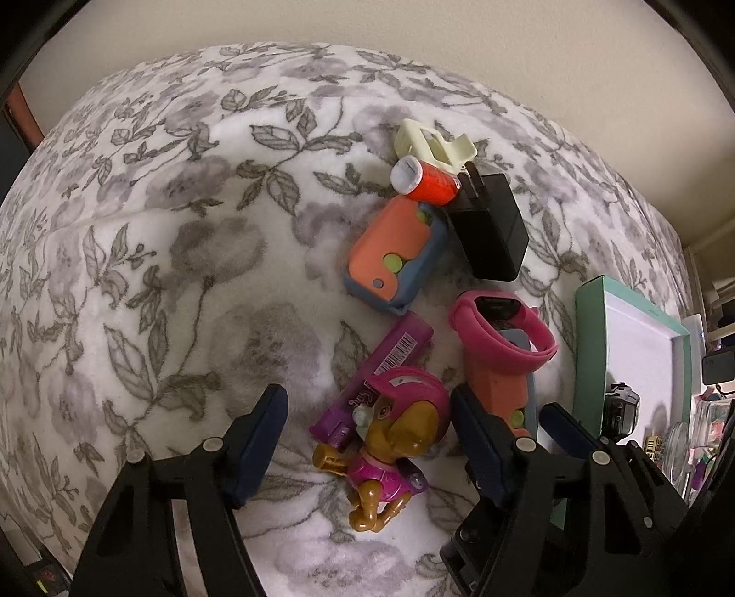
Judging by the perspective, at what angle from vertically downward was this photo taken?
20°
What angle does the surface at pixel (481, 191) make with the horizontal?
39°
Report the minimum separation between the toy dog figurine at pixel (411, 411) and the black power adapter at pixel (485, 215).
7 centimeters
